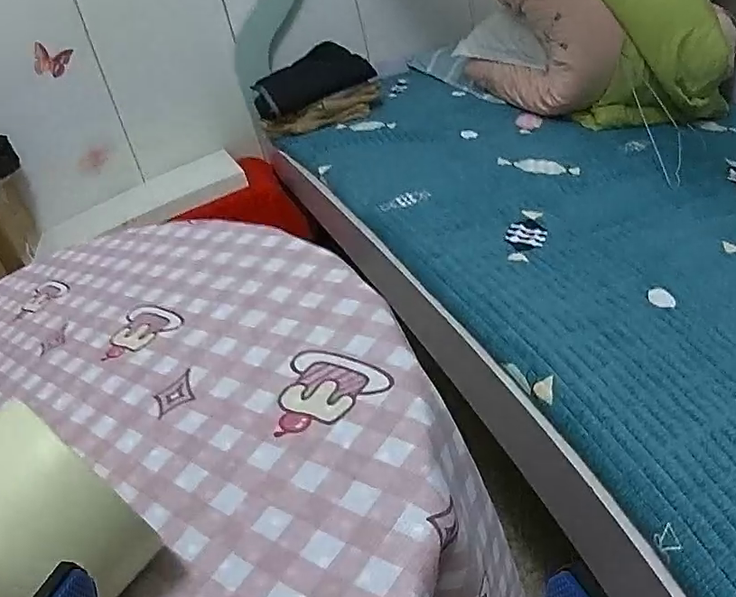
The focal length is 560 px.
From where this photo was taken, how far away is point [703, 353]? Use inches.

23.2 in

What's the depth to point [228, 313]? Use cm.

31.8 cm

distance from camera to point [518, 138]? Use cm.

120.5 cm

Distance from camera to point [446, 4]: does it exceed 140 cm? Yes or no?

Yes

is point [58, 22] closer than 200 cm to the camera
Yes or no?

Yes

